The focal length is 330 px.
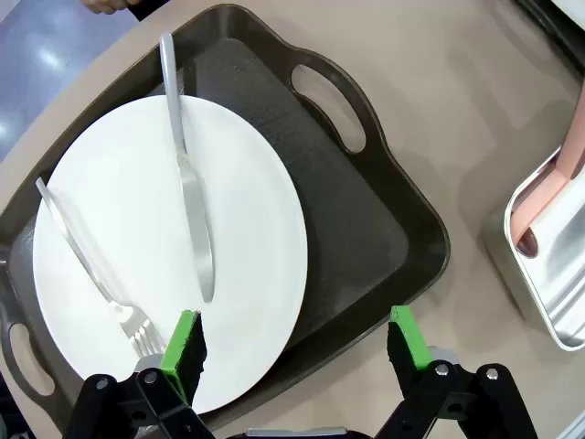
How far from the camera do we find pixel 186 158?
24.1 cm

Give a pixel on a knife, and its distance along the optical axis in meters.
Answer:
[187, 183], 0.241 meters

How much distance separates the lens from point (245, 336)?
22.4 centimetres

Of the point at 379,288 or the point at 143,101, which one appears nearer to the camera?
the point at 379,288

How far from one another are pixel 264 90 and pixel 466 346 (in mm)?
260

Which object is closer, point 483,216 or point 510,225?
point 510,225

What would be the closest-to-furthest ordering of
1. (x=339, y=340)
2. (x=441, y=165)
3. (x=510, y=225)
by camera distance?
(x=510, y=225) < (x=339, y=340) < (x=441, y=165)

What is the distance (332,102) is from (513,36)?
212mm

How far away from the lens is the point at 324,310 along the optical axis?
0.235m

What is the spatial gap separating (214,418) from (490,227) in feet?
0.839

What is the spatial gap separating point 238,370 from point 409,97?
0.250 meters

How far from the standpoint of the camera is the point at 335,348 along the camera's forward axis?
215 mm

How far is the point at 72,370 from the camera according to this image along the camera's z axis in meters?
0.258

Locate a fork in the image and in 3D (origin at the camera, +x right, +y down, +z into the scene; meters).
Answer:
[87,261], at (-0.176, 0.031, 0.247)

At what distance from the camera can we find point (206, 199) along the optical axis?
0.795ft

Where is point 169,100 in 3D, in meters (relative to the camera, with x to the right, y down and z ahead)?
(-0.098, -0.100, 0.242)

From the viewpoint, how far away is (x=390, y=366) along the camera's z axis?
22.8 cm

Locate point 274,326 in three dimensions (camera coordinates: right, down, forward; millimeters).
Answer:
(-12, 70, 219)

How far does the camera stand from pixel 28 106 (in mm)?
1315
